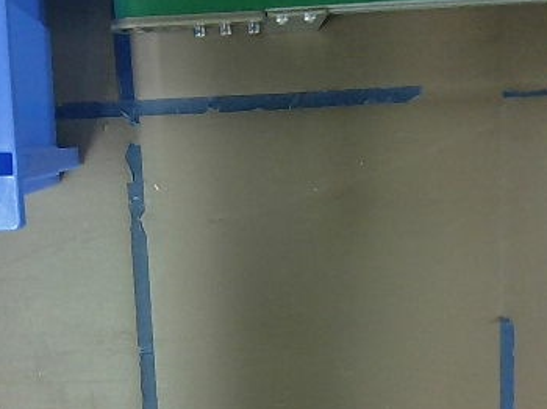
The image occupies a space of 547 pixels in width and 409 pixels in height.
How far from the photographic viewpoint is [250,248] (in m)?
0.47

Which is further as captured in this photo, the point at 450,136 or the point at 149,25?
the point at 450,136

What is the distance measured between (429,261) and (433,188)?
48mm

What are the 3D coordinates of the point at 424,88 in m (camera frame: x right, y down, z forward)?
(0.096, -0.074, 0.469)

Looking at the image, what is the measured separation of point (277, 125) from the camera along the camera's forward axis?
1.524 ft

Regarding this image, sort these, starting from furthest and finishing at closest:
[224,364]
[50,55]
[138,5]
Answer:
[224,364]
[50,55]
[138,5]

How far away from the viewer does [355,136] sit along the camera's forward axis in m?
0.47

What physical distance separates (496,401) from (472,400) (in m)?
0.02

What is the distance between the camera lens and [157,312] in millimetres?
469

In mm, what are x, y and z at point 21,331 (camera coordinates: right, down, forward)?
(-165, 83, 464)

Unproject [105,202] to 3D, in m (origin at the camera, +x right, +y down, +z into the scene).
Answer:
(-0.108, -0.001, 0.461)

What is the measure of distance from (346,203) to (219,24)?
0.15 meters

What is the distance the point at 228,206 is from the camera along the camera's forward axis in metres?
0.47

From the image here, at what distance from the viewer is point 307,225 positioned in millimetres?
471

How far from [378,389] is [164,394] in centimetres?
14.3

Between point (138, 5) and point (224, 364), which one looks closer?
point (138, 5)

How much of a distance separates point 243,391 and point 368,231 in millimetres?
135

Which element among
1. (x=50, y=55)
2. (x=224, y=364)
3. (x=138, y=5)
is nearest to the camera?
(x=138, y=5)

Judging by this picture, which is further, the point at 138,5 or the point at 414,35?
the point at 414,35

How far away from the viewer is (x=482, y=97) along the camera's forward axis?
47.2 cm

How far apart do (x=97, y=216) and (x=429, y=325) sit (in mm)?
229

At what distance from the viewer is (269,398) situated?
479 mm

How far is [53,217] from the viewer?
0.46m
